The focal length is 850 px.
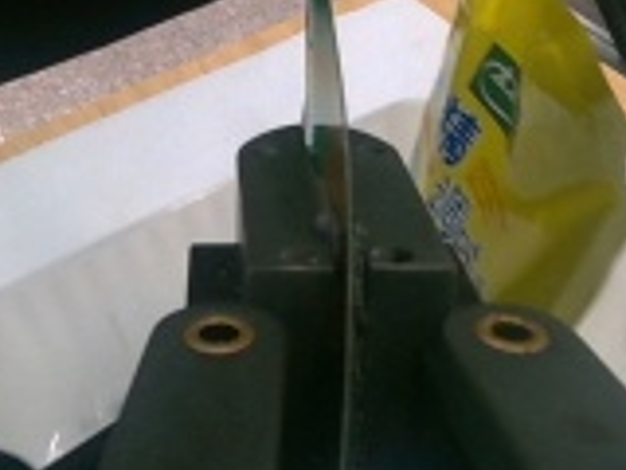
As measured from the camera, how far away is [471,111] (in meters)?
0.28

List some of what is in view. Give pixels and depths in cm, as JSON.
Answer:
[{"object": "yellow spout pouch", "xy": [514, 139], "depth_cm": 25.3}]

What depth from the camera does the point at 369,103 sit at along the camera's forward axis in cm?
51.1

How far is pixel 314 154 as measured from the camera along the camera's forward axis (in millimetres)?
103

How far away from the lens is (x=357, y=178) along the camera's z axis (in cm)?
9.7

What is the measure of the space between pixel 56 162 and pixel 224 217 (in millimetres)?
192

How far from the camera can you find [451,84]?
0.926 feet

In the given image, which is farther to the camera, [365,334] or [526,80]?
[526,80]

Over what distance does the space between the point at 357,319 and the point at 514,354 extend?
0.02 metres

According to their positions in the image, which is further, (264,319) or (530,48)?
(530,48)

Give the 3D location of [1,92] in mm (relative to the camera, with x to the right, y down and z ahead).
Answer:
(-600, -274, 1575)

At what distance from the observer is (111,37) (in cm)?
144.0

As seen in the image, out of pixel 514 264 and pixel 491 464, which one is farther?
pixel 514 264

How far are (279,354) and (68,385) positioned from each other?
317 mm

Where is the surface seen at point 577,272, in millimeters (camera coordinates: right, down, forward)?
(62, 8, 211)

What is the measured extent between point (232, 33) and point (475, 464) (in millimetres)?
1583

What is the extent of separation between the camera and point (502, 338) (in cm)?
7.3

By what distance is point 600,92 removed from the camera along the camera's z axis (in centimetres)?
20.0
